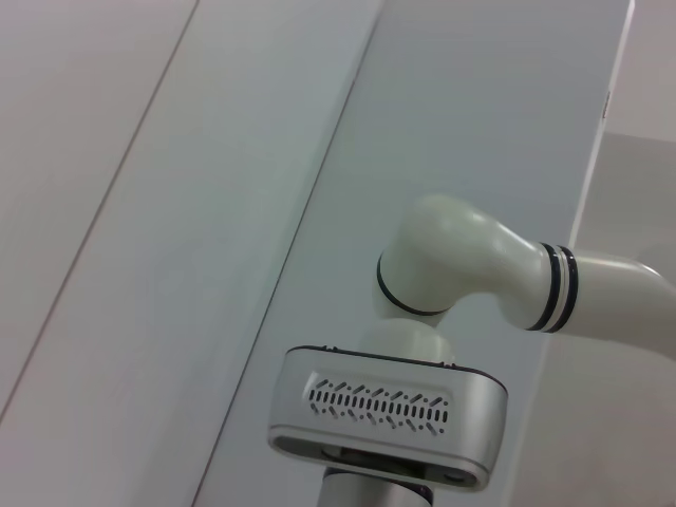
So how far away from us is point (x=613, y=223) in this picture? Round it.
179 centimeters
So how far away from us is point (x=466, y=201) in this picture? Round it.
91 centimeters
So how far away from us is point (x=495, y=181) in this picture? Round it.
91 centimeters
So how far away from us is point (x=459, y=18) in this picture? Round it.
104 centimeters
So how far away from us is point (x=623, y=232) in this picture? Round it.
177 centimeters
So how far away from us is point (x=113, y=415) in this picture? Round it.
68 centimeters
